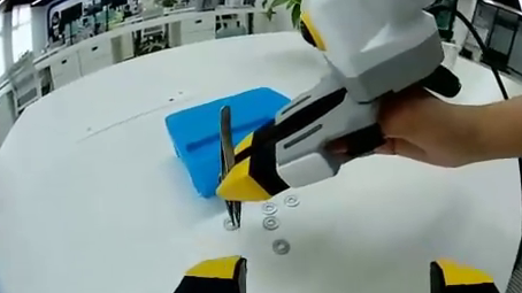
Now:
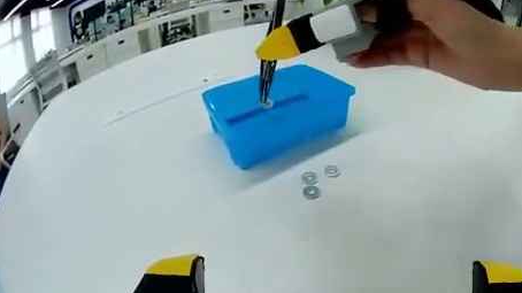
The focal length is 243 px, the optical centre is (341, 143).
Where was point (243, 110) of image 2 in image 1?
[204, 136]
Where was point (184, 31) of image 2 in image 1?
[157, 39]
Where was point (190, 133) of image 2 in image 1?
[155, 157]
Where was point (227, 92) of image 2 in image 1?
[189, 117]
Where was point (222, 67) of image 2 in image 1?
[188, 84]
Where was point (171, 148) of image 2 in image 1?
[137, 172]
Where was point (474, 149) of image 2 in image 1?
[436, 173]
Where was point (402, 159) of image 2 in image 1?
[362, 186]
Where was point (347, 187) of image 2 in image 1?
[306, 217]
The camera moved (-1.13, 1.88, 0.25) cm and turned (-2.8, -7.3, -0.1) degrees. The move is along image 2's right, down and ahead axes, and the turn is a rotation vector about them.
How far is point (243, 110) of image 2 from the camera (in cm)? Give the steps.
In image 1: (204, 136)
Lens distortion: too large to triangulate
Depth by eye ≈ 32.0 cm
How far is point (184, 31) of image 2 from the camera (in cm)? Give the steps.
In image 1: (157, 39)
Lens distortion: too large to triangulate
Depth by eye ≈ 299.9 cm
